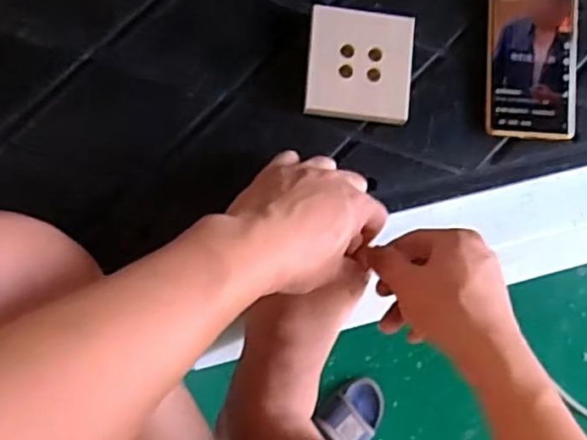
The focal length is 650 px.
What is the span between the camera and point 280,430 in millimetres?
454

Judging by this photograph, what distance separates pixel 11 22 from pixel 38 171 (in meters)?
0.114

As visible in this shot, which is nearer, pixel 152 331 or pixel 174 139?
pixel 152 331

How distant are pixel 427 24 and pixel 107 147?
0.898 feet

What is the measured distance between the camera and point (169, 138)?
1.683ft

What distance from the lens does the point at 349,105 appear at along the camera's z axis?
508 millimetres

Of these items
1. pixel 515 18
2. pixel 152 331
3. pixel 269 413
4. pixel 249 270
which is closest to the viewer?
pixel 152 331

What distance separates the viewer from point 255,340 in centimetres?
50.7

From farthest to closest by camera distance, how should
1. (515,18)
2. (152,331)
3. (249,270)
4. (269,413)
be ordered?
(515,18), (269,413), (249,270), (152,331)

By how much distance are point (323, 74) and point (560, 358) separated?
1114 millimetres

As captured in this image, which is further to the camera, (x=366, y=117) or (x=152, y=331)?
(x=366, y=117)

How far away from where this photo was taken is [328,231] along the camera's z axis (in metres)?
0.420

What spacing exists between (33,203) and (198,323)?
23.0 cm

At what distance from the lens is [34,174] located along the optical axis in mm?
501

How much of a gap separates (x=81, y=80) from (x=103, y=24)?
0.046 m

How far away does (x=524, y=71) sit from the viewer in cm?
52.0

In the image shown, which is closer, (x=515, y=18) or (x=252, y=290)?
(x=252, y=290)

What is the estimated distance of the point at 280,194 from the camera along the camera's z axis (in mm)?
428

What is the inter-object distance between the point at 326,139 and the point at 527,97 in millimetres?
170

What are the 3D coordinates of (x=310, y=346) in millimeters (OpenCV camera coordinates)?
(14, 99, 508)

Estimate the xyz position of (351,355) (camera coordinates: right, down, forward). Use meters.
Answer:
(0.126, 0.289, 1.367)

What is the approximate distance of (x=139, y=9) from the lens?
0.517m

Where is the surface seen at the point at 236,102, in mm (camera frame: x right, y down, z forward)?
(-43, -92, 518)
